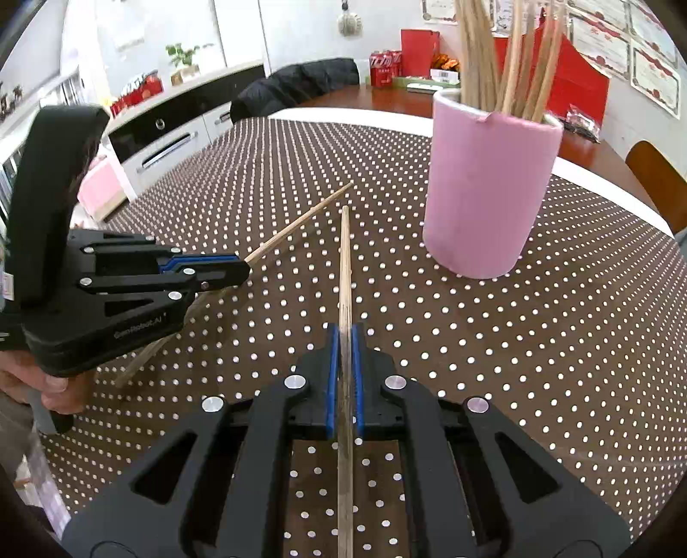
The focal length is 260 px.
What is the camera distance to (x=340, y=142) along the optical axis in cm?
33.5

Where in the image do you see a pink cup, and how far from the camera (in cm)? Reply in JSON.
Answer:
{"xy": [490, 193], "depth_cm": 12.1}

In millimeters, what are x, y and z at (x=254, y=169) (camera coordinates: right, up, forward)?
(-115, 120, 309)

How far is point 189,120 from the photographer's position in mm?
889

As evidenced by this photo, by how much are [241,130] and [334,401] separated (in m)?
0.507

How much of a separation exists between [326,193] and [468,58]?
176mm

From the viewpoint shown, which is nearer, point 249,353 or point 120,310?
point 120,310

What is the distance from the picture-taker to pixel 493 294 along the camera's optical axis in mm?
155

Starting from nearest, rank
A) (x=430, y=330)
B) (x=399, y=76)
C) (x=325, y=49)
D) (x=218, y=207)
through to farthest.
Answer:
(x=430, y=330) < (x=218, y=207) < (x=399, y=76) < (x=325, y=49)

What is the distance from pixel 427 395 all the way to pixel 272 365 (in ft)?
0.320

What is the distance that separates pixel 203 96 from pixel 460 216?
4.128 ft

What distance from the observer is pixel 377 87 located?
2.072 ft

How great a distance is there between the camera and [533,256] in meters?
0.171

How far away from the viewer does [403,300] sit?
6.30 inches

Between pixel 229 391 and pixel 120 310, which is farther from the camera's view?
pixel 229 391

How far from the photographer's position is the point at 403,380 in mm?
79

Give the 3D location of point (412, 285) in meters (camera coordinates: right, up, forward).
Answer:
(0.044, -0.014, 0.168)

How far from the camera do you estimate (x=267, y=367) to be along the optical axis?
0.139 m
